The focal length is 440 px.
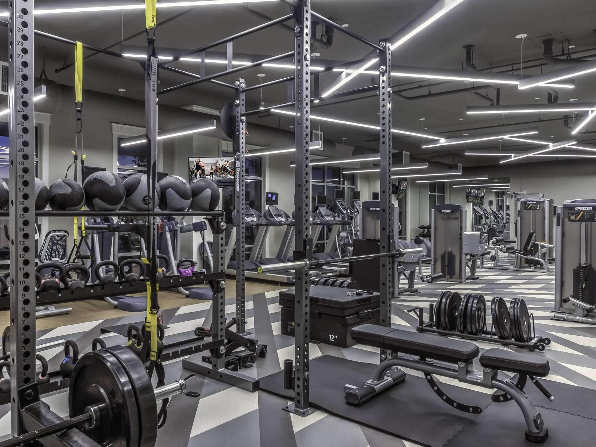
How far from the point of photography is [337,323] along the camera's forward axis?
415 centimetres

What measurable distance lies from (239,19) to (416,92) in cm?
465

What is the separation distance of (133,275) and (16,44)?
66.0 inches

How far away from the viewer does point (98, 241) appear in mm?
6611

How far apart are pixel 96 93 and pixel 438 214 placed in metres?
6.46

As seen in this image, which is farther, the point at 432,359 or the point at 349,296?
the point at 349,296

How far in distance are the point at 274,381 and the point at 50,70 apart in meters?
6.31

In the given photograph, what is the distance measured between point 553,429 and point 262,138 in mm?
8144

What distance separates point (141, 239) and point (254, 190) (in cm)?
512

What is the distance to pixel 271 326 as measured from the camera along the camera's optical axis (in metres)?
4.88

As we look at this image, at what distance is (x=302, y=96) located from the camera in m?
2.67

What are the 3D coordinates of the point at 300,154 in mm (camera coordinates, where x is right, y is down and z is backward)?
(12, -423, -2677)

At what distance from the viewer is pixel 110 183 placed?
230 centimetres

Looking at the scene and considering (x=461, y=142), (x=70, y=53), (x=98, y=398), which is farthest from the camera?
(x=461, y=142)

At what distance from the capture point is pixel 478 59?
7.12 meters

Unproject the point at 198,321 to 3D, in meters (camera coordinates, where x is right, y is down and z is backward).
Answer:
(-1.17, 1.15, -5.08)

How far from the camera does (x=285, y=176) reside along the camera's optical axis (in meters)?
12.2

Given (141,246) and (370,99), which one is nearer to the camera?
(141,246)

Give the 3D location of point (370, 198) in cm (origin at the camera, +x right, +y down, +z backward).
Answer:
(263, -91, -1602)

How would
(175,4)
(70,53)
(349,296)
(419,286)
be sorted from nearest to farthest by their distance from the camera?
(175,4) → (349,296) → (70,53) → (419,286)

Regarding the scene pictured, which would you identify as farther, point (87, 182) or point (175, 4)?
point (175, 4)

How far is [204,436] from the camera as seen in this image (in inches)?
94.3

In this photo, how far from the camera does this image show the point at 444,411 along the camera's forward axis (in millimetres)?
2770
